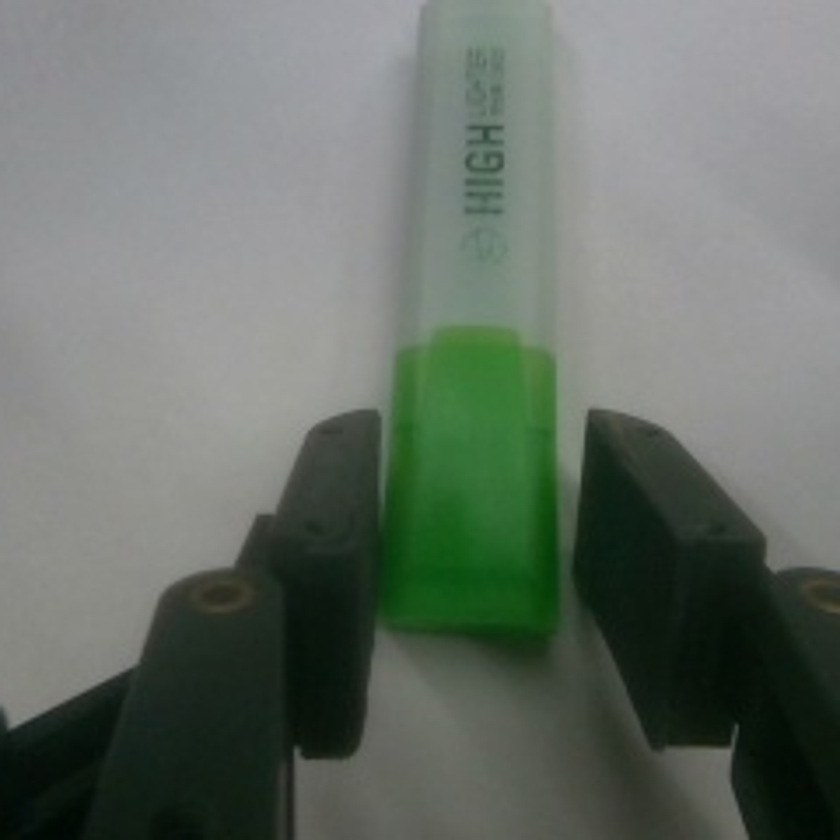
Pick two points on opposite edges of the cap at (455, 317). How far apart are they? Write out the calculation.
Actual size: about 2.4 cm
Opposite edges: (400, 315), (554, 321)
Apparent size = sqrt((554 - 400)^2 + (321 - 315)^2) = 154 px
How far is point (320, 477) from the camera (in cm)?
8.2
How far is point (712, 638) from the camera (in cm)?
6.9
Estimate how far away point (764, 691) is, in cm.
6.2
